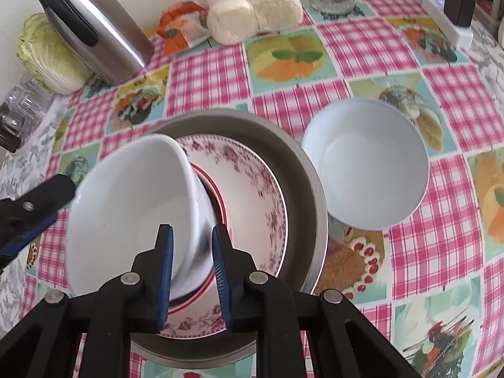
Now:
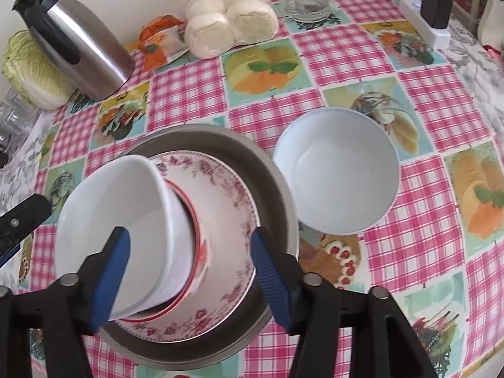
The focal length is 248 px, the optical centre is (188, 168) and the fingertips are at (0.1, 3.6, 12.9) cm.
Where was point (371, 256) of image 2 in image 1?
[394, 254]
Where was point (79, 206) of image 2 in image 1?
[94, 191]
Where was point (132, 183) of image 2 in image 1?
[154, 164]
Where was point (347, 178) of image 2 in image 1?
[375, 171]
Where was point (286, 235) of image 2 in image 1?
[315, 227]
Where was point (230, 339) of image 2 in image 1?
[248, 339]
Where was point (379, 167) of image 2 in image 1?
[408, 162]
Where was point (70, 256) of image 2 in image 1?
[81, 243]
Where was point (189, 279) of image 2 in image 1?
[211, 271]
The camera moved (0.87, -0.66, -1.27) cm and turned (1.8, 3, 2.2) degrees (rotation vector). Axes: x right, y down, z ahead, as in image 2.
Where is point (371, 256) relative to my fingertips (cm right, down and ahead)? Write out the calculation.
Same point in image 1: (394, 254)
Lens distortion: too large to triangulate
Estimated depth ≈ 17.2 cm
Right of the camera ≈ 16.9 cm
Down from the camera ≈ 8.1 cm
Offset = (right, down, depth) - fingertips = (16.9, 8.1, 17.2) - (0.1, 3.6, 12.9) = (16.8, 4.5, 4.3) cm
Between the fingers? no
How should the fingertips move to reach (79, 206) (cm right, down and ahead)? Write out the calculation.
Same point in image 1: (94, 191)
Lens distortion: small
With the camera's turn undone = (94, 191) rotated by (-1.8, -3, -2.2) degrees = (80, 203)
Disparity in y = 203 - 206 = -3 px, too small to triangulate
Estimated depth ≈ 18.9 cm
Right of the camera ≈ -9.0 cm
Down from the camera ≈ 3.2 cm
Offset = (right, down, depth) - fingertips = (-9.0, 3.2, 18.9) - (0.1, 3.6, 12.9) = (-9.1, -0.4, 6.0) cm
Between the fingers? no
